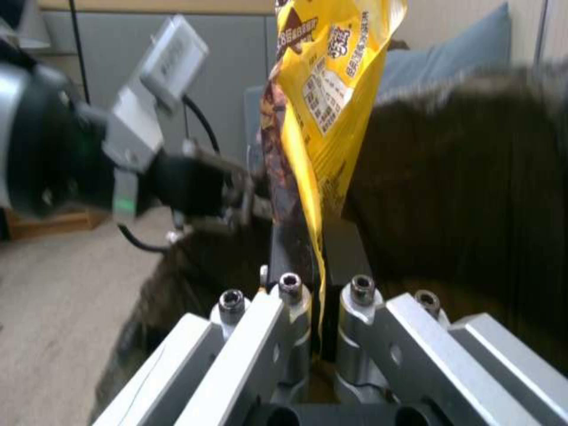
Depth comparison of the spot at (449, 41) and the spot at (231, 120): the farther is the spot at (231, 120).
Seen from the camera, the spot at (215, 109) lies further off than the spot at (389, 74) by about 76.9 centimeters.
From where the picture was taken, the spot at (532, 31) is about 86.7 centimeters away.
